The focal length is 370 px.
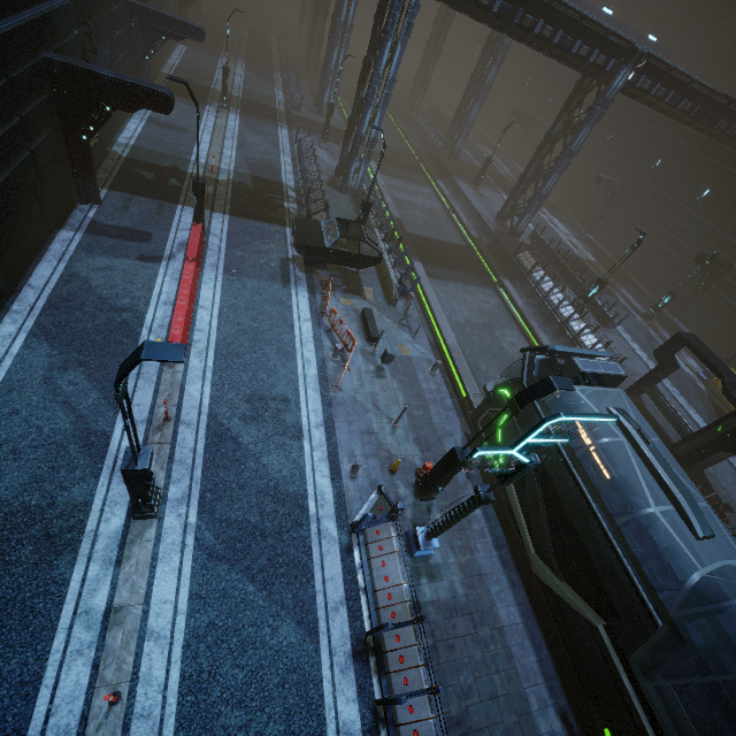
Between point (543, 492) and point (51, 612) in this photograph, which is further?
point (543, 492)

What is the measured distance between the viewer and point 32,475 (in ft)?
27.9

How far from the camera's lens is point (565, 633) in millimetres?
9977

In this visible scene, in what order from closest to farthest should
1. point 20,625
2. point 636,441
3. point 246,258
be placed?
point 20,625 → point 636,441 → point 246,258

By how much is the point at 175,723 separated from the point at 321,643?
2920 millimetres

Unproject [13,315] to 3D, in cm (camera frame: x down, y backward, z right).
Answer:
(-156, -1095, -1055)

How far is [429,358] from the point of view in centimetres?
1599

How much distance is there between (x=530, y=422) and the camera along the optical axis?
1107cm

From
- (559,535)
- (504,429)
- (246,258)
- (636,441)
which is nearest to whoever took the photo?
(636,441)

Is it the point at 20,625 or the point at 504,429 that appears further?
the point at 504,429

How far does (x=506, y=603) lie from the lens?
10164 mm

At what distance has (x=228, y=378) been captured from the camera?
39.2 feet

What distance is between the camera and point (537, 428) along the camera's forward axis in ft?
19.0

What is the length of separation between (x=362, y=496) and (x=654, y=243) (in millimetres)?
34935

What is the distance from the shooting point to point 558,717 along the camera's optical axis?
8.80 meters

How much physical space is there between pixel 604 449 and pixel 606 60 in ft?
76.2

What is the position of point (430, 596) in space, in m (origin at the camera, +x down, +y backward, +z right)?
(5.98, -9.63, 1.64)

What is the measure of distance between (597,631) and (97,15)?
28.2m

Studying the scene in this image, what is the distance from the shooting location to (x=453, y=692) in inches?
332

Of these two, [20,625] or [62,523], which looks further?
[62,523]

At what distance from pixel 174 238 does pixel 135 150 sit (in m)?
7.96

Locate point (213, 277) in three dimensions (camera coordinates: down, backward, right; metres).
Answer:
(-3.64, -14.85, -6.24)

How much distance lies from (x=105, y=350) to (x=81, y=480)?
13.8 feet
